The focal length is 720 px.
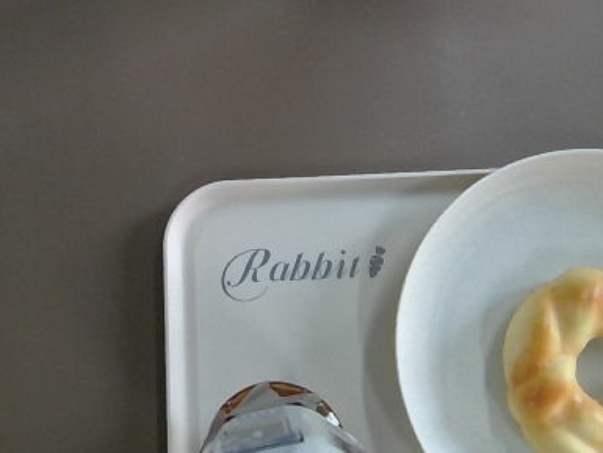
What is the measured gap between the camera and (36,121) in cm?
39.2

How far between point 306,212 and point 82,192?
12.3cm

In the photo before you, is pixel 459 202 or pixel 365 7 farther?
pixel 365 7

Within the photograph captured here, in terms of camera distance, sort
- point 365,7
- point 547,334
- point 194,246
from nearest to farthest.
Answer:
point 547,334 → point 194,246 → point 365,7

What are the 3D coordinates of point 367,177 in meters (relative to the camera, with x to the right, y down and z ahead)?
(0.035, -0.026, 0.391)

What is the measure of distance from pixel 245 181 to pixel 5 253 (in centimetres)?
13.5

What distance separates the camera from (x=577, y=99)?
415 mm

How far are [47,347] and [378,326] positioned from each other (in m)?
0.174

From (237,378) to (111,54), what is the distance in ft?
0.635

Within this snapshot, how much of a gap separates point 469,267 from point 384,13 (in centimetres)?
15.1

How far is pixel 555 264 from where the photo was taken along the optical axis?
393mm

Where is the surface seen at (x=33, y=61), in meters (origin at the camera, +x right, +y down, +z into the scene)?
(-0.152, -0.093, 0.398)

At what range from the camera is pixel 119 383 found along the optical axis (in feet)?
1.217

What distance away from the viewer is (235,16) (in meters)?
0.411

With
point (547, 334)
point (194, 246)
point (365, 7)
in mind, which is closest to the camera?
point (547, 334)

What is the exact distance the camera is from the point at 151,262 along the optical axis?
38.3 centimetres

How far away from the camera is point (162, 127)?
0.397m

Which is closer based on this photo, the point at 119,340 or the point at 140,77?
the point at 119,340

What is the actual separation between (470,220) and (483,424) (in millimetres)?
103

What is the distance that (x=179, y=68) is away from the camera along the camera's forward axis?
404 millimetres

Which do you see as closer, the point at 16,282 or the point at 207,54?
the point at 16,282

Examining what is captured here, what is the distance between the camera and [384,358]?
38.2cm

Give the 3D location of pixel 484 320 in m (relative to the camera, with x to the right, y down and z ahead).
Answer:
(0.094, 0.049, 0.385)
